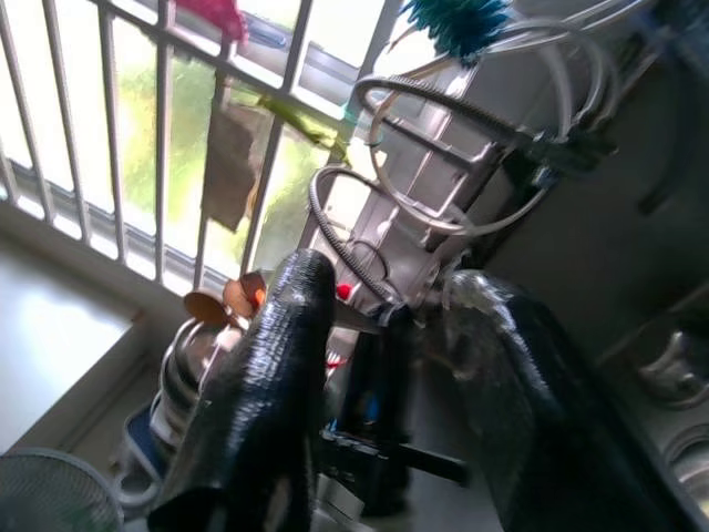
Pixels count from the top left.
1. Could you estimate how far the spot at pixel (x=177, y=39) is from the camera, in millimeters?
The range from the camera to the spot at pixel (x=177, y=39) is 665 mm.
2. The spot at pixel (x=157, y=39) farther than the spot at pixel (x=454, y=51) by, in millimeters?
From the viewpoint, the spot at pixel (x=157, y=39) is farther than the spot at pixel (x=454, y=51) by approximately 345 mm.
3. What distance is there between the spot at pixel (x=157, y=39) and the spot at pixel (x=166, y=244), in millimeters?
The spot at pixel (x=157, y=39) and the spot at pixel (x=166, y=244) are 525 mm apart.
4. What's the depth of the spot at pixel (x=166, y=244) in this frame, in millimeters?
The spot at pixel (x=166, y=244) is at a depth of 1082 mm.
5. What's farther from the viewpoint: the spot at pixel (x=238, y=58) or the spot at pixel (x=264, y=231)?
Of the spot at pixel (x=238, y=58) and the spot at pixel (x=264, y=231), the one farther from the camera is the spot at pixel (x=264, y=231).
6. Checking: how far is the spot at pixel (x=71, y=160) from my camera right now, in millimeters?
The camera's distance to the spot at pixel (x=71, y=160) comes out to 912 mm.
